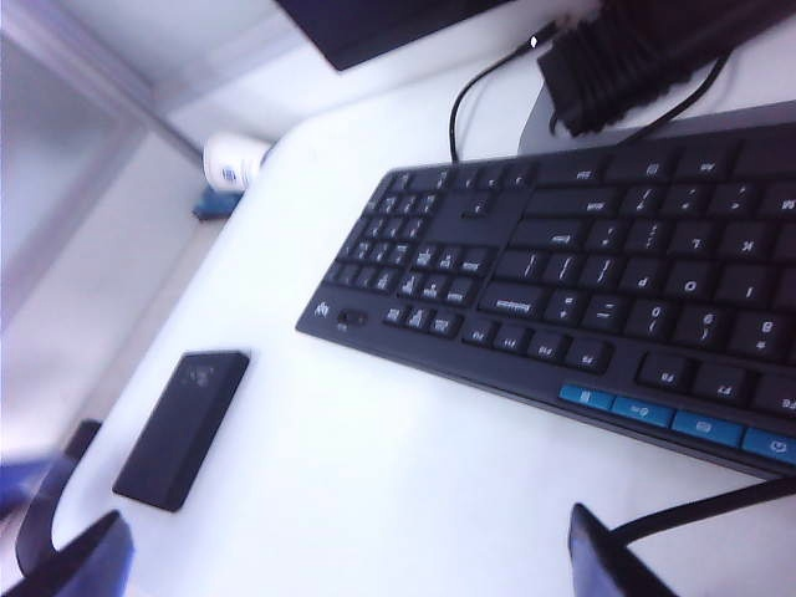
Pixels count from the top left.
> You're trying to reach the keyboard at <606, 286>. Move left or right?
right
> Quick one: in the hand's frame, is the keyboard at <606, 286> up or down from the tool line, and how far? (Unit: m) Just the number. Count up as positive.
-0.042
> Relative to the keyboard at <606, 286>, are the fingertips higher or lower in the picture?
lower
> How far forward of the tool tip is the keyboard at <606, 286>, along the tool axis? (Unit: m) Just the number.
0.150
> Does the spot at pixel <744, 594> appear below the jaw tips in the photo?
yes
